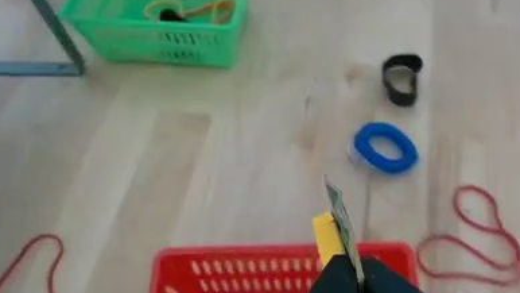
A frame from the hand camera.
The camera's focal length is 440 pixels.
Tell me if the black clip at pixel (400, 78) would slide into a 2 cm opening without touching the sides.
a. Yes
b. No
b
